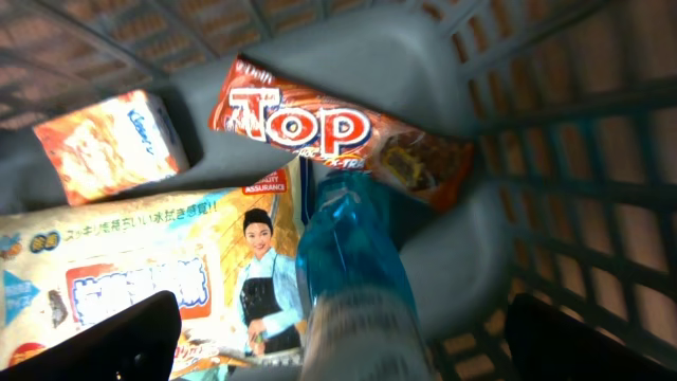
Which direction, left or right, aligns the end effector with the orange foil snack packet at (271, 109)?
Left.
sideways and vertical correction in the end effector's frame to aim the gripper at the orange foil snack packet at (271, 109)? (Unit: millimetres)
Left by 43 mm, then up by 23 mm.
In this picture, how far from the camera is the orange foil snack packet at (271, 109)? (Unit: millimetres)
217 mm.
